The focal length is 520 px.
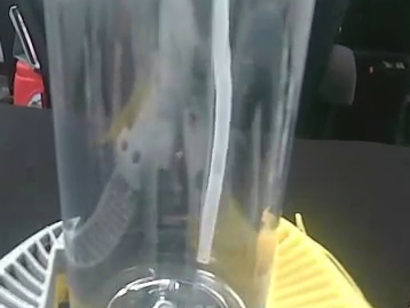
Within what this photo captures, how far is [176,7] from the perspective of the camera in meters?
0.073

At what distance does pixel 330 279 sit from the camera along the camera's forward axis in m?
0.103

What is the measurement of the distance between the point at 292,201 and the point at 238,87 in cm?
31.6

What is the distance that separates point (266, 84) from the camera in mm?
81

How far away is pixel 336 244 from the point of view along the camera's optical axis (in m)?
0.349

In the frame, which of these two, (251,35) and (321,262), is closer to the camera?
(251,35)

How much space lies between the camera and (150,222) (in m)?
0.089

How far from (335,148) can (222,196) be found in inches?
15.01

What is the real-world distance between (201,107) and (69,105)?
0.022 meters

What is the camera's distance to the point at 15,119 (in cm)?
48.7

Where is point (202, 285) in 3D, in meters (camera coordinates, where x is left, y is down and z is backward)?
(0.001, 0.024, -0.096)

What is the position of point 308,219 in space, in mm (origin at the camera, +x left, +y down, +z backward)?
(-71, 45, -370)

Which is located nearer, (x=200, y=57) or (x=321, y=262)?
(x=200, y=57)

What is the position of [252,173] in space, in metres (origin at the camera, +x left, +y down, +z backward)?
(-0.008, 0.003, -0.088)

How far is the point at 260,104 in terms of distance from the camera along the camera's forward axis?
3.23 inches

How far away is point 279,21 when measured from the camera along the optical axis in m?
0.077

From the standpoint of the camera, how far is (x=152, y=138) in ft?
0.268

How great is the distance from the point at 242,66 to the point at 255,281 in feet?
0.135

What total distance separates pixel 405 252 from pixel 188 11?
310 mm

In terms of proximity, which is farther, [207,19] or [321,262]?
[321,262]

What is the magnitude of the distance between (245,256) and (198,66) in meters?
0.037
